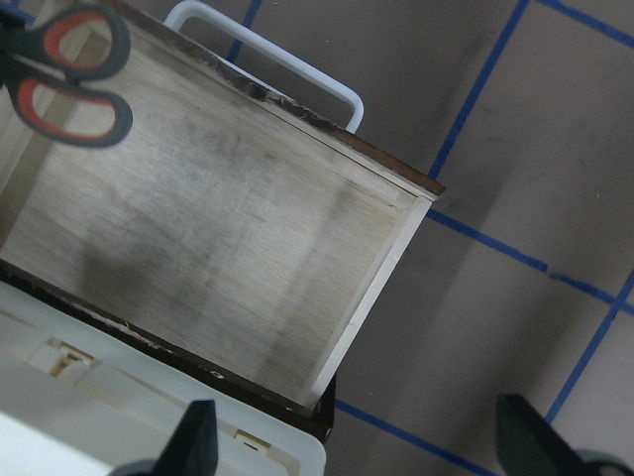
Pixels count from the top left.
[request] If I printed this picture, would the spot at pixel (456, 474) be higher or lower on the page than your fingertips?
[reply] lower
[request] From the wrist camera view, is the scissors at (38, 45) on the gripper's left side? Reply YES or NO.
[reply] YES
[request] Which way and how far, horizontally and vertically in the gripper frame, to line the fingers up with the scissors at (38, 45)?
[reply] left 18 centimeters, up 16 centimeters
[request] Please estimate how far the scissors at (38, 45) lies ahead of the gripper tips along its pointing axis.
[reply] 13 centimeters
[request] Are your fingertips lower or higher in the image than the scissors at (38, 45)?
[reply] lower
